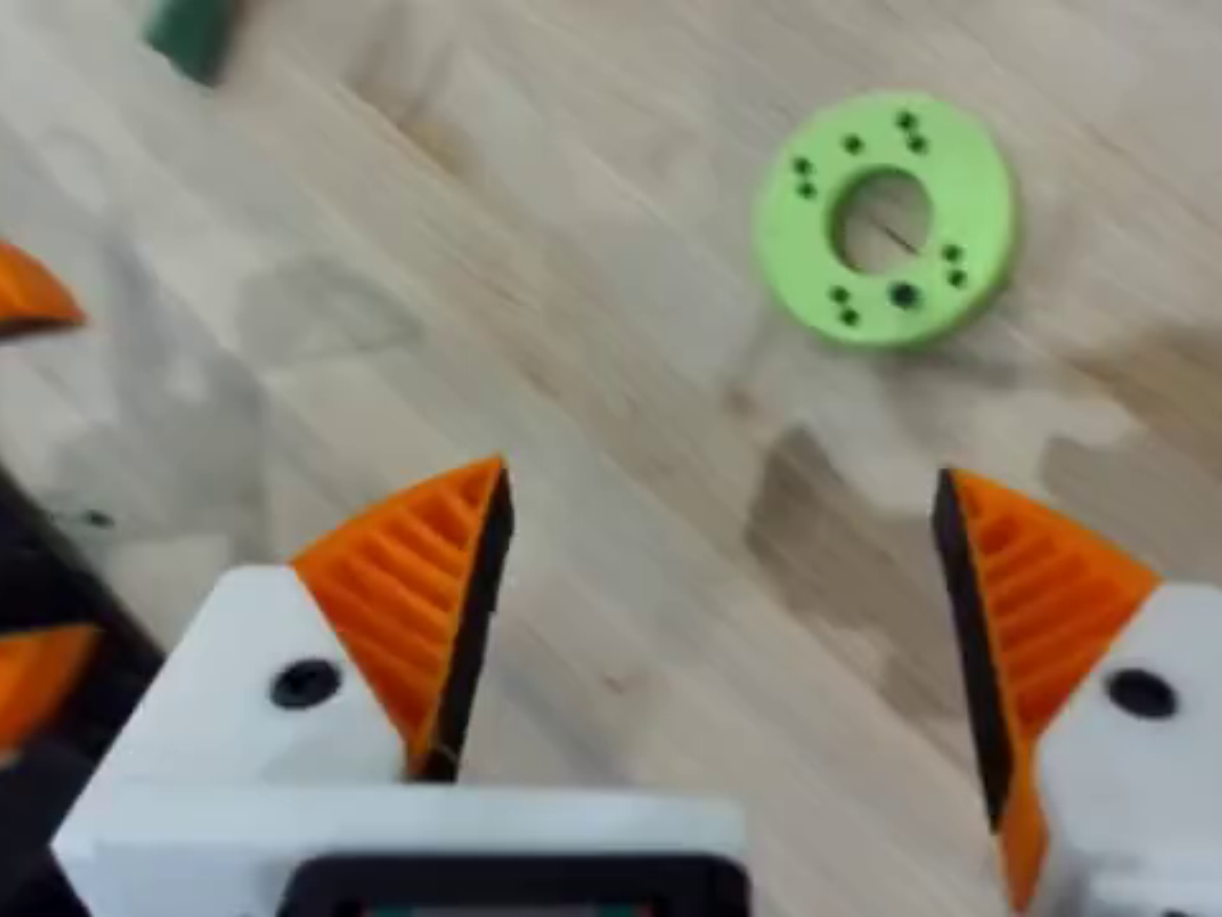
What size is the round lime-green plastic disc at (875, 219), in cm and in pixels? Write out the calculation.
Physical size ≈ 8.8 cm
Endpoints: (757, 219), (1014, 219)
Size in the image = 1014 - 757 = 257 px
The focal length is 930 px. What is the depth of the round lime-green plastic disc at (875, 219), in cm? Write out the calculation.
Depth = focal length * physical size / size in the image = 930 * 8.8 / 257 = 31.8 cm
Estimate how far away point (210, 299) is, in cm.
45.2
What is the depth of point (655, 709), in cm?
38.3
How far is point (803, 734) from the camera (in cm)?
36.3
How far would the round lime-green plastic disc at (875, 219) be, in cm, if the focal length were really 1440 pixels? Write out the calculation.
Depth = focal length * physical size / size in the image = 1440 * 8.8 / 257 = 49.3 cm
